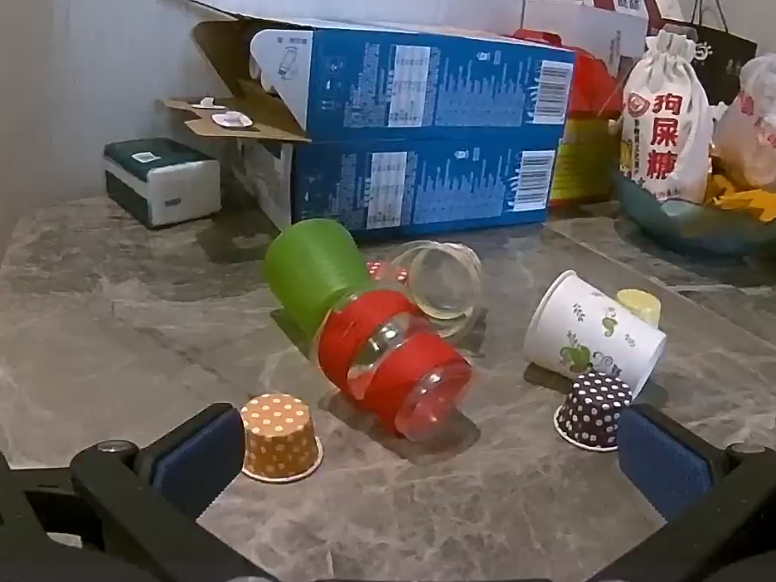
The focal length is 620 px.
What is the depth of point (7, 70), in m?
0.552
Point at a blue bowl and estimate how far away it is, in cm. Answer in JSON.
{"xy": [680, 225], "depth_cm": 61.3}
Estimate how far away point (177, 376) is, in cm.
37.2
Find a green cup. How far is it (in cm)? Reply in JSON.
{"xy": [312, 262], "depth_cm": 41.3}
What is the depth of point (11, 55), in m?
0.548
